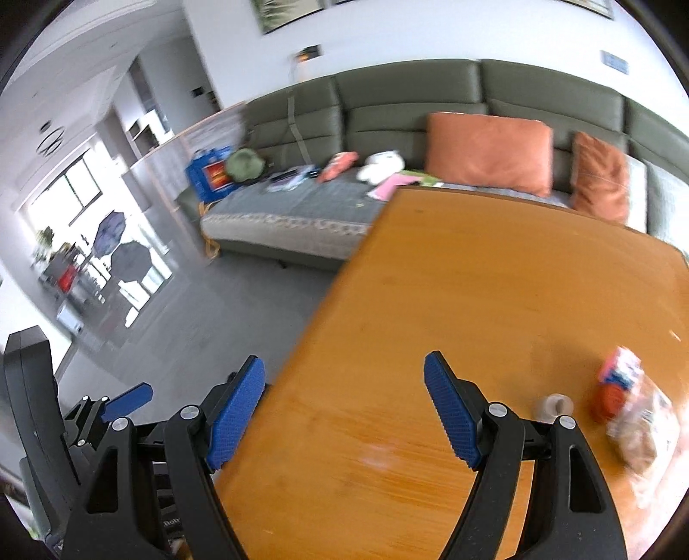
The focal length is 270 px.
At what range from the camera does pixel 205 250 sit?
1722 millimetres

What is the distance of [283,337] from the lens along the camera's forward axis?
3.929 ft

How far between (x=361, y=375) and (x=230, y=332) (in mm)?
1220

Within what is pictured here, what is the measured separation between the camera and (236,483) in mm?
210

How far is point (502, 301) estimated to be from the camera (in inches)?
11.41

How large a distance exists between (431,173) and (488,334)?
95.5cm

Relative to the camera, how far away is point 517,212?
15.41 inches

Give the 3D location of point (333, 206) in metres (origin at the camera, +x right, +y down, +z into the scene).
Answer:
(-0.050, -0.340, 1.032)

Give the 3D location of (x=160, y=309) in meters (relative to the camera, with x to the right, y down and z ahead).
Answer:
(-1.404, 0.141, 1.651)

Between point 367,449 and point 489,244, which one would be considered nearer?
point 367,449

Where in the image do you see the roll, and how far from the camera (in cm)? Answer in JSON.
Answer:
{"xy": [556, 405], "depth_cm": 17.3}

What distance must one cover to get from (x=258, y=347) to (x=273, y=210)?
0.646 metres

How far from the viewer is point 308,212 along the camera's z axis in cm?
105.5

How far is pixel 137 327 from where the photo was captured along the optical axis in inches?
63.12

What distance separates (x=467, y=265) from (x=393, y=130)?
1058 millimetres

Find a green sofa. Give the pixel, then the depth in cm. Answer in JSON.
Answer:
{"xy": [431, 112], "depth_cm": 96.8}

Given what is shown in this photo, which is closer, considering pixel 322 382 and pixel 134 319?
pixel 322 382

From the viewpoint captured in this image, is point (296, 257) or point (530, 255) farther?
point (296, 257)

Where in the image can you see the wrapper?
[616,384]

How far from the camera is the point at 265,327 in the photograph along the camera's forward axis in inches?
50.03

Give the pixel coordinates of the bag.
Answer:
(644,431)
